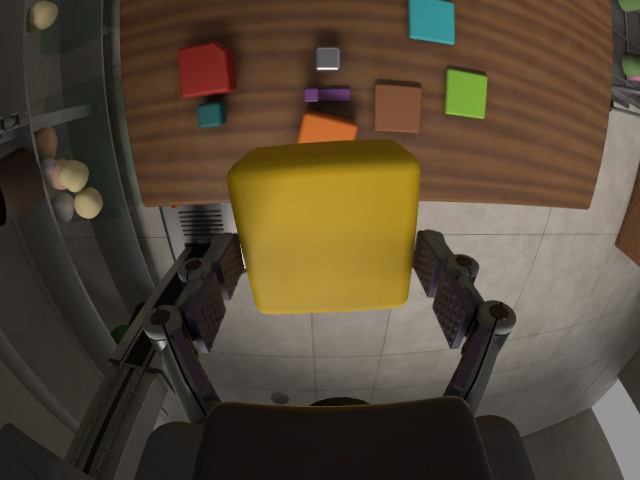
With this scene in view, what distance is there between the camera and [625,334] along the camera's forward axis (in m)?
2.15

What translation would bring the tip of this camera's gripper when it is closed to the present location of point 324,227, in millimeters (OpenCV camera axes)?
(-2, -14, -9)

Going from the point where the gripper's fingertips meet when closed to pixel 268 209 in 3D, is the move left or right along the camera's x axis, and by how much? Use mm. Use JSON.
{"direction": "left", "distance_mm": 27}

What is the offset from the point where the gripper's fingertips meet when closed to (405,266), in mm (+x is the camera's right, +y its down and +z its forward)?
(40, 5, 2)

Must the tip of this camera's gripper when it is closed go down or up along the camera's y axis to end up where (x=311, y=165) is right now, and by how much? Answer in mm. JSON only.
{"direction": "up", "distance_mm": 40}

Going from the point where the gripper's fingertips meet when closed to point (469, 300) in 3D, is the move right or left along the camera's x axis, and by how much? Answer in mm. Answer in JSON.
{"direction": "right", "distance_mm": 50}

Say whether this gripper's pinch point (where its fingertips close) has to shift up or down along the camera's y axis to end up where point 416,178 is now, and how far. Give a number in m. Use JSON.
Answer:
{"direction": "up", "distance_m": 0.036}

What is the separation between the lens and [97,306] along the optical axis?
72.11 inches

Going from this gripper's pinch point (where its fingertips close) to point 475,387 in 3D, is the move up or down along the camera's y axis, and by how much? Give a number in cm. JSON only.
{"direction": "down", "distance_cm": 3.3}

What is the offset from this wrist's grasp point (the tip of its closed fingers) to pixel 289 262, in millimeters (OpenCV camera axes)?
(-19, 2, 1)

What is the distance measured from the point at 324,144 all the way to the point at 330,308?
89mm

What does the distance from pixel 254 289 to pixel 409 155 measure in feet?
0.34

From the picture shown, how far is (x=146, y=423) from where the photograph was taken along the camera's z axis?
0.53 metres

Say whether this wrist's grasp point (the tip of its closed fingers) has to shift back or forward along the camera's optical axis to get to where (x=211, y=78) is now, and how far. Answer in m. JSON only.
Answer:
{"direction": "forward", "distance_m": 0.242}

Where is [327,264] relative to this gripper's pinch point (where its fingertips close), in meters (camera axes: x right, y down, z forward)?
(0.000, 0.003, 0.001)

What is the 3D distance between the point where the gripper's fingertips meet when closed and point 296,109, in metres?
0.39

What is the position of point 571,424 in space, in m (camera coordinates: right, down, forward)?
(5.088, 3.733, 3.296)

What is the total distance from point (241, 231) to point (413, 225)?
0.08 metres

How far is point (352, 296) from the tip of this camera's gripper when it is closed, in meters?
0.03

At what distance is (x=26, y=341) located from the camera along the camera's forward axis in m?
1.49
